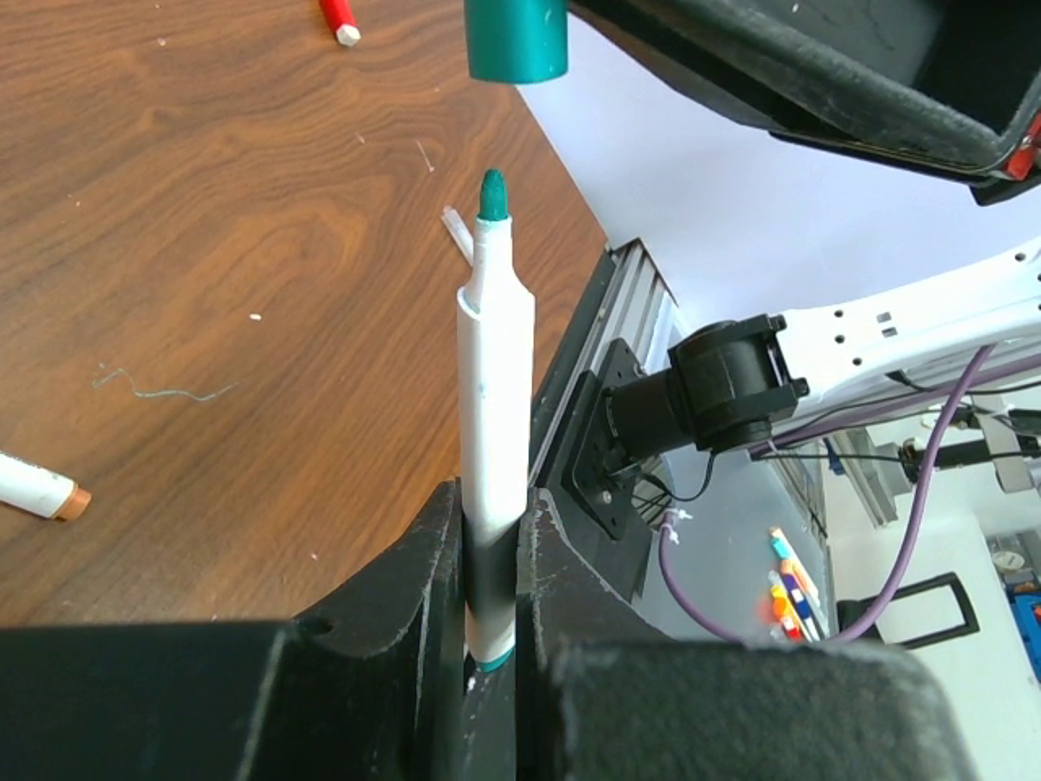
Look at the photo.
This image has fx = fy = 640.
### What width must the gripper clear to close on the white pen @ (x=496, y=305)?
0.5 in

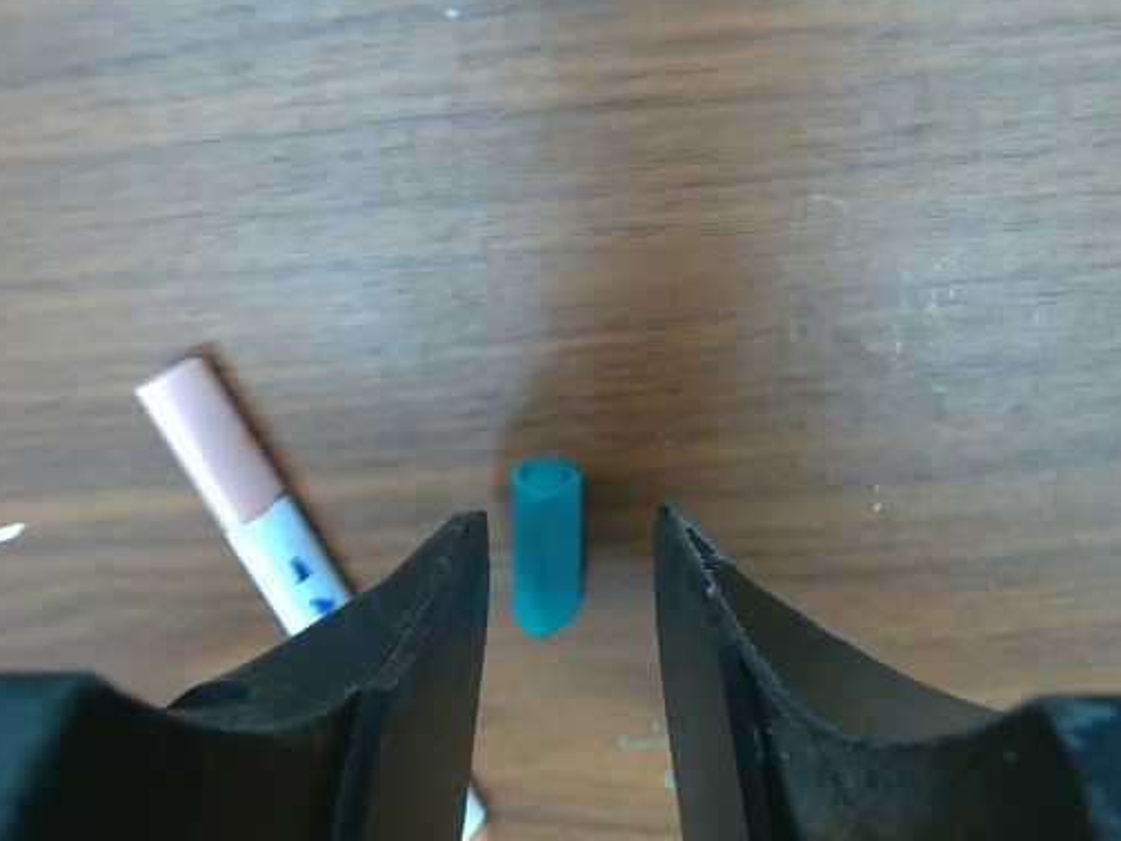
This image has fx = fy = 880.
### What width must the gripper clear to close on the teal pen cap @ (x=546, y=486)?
0.5 in

